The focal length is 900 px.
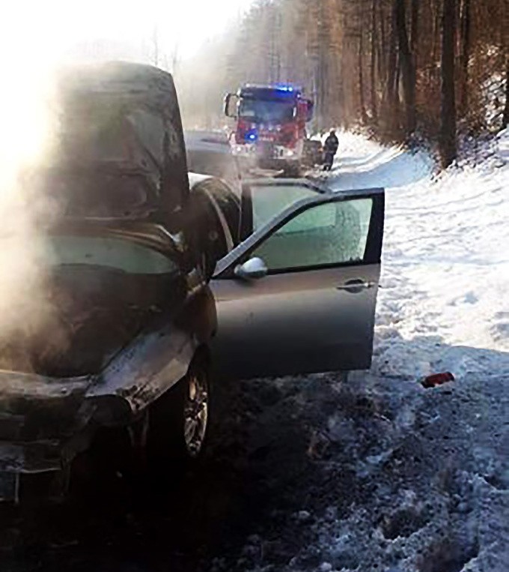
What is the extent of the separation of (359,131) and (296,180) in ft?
139

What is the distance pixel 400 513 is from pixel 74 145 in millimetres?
3225

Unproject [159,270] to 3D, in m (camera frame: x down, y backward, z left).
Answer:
(-0.09, -5.20, 0.55)

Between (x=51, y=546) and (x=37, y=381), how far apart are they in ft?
2.39

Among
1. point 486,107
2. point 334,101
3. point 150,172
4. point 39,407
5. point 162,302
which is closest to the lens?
point 39,407

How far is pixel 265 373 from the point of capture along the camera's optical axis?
5.53 m

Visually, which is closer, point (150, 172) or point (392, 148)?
point (150, 172)

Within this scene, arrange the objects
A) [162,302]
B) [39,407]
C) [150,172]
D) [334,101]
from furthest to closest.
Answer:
[334,101] → [150,172] → [162,302] → [39,407]

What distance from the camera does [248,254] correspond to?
5566 millimetres

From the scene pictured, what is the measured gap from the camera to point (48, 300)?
4.69 m

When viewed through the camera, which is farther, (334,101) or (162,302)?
(334,101)

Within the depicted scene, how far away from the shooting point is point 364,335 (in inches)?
225

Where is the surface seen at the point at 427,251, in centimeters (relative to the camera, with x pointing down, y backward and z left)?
(-45, -1180, -226)

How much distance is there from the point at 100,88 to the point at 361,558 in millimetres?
3749

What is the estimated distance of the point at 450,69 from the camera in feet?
66.0

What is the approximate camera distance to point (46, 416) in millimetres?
3764

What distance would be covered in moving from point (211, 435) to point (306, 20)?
230ft

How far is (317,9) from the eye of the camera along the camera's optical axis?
6506 centimetres

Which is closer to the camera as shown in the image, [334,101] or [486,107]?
[486,107]

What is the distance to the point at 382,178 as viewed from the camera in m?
24.9

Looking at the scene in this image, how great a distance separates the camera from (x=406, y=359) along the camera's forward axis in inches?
268

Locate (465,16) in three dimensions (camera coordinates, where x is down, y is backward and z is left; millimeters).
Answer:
(-8491, -28453, -6682)

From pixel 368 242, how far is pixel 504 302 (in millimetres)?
3197
